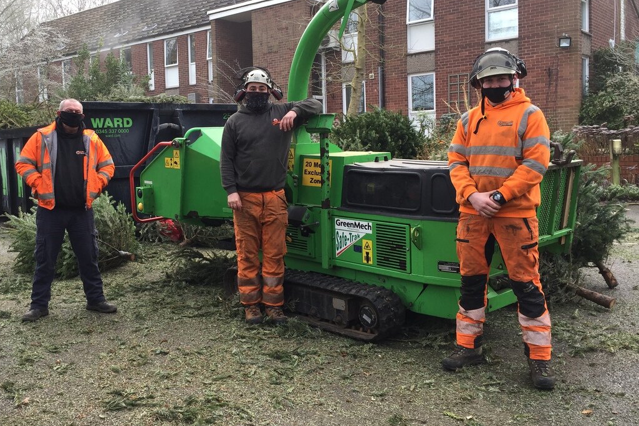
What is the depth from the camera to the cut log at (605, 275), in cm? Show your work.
Opposite edges: (598, 261), (615, 288)
True span across the line of sight: about 30.5 cm
Span in the image = sqrt((615 - 598)^2 + (288 - 261)^2) = 32 px
Focal length: about 610 px
Depth = focal length * true span / span in the image = 610 * 30.5 / 32 = 581.4 cm
